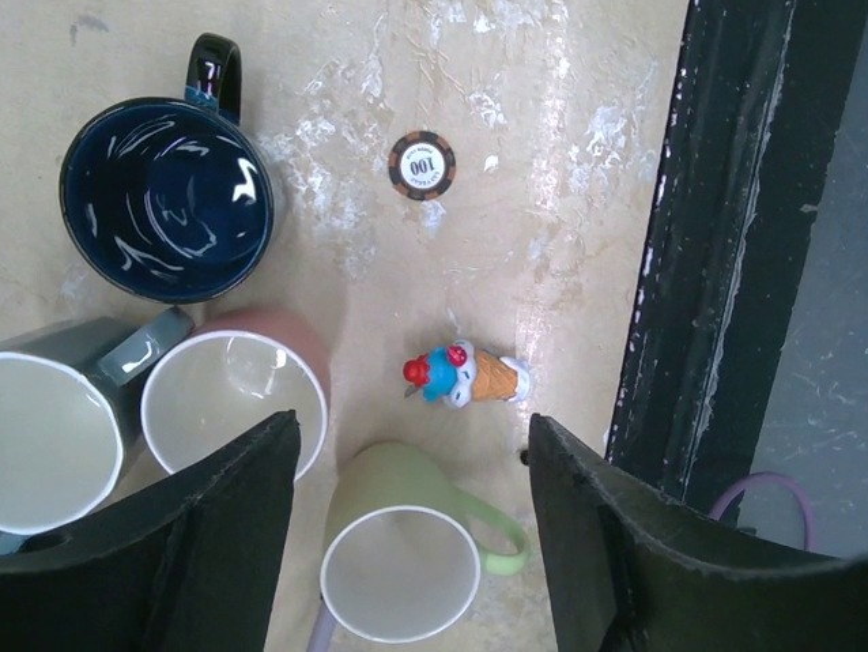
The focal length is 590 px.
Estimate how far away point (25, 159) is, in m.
0.32
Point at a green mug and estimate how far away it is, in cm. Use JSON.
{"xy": [404, 557], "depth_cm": 36.8}
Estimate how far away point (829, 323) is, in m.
0.40
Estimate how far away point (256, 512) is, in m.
0.11
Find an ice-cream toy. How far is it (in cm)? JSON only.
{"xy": [457, 373], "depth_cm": 34.0}
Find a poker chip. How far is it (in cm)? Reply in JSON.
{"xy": [421, 161], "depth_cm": 34.1}
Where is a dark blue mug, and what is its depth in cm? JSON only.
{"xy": [169, 188], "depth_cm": 32.2}
